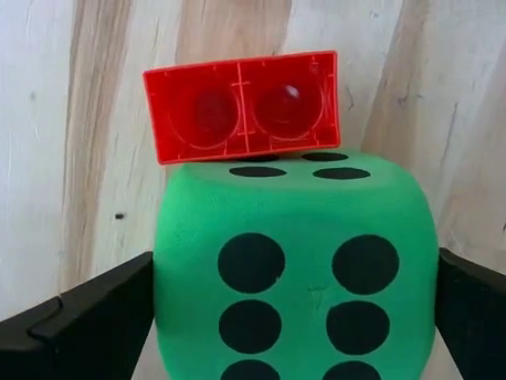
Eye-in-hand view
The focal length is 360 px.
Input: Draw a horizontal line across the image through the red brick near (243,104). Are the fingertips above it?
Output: No.
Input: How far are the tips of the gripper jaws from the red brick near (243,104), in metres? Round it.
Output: That's about 0.05m.
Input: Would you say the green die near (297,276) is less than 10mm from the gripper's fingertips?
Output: No.
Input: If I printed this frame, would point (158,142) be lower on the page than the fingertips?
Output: No.
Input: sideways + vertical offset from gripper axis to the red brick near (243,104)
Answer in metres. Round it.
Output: Go 0.01m left and 0.05m up.
